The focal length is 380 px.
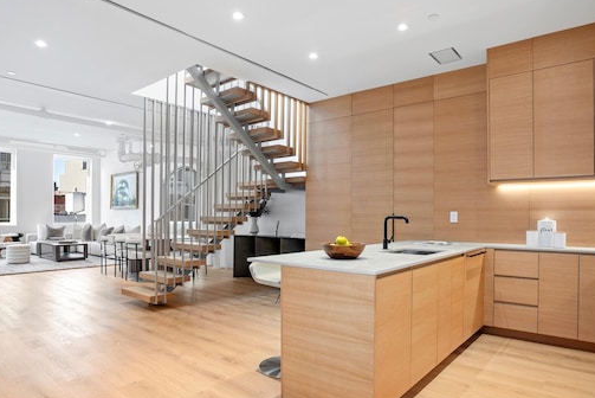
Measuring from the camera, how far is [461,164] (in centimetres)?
417

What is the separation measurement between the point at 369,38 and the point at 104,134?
7.47m

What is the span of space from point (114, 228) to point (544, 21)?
1087 cm

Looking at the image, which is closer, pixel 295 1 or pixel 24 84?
pixel 295 1

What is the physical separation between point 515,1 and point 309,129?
3.16 metres

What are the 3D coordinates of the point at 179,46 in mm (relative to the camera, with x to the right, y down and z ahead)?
(-1183, -1518, 3946)

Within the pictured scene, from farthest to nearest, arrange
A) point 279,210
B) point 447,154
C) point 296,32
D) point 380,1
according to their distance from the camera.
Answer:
point 279,210
point 447,154
point 296,32
point 380,1

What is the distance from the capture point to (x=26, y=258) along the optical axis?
350 inches

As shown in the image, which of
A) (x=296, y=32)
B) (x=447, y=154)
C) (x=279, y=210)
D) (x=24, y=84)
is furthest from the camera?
(x=279, y=210)

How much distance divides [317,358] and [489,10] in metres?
2.98

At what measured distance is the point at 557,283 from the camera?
127 inches

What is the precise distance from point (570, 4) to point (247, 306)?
441 centimetres

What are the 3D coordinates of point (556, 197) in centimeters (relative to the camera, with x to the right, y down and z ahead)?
(247, -1, 357)

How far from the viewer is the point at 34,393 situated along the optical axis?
8.06 feet

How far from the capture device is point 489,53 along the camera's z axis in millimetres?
3787

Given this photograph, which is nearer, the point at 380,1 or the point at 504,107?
the point at 380,1

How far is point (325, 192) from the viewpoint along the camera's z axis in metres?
5.44

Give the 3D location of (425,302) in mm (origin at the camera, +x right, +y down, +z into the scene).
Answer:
(841, 683, 2451)

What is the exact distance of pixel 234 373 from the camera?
276 centimetres

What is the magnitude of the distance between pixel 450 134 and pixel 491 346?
2255 mm

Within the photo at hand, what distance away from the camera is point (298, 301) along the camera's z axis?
2200mm

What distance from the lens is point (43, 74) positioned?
4.75 m

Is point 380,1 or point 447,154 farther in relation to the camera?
point 447,154
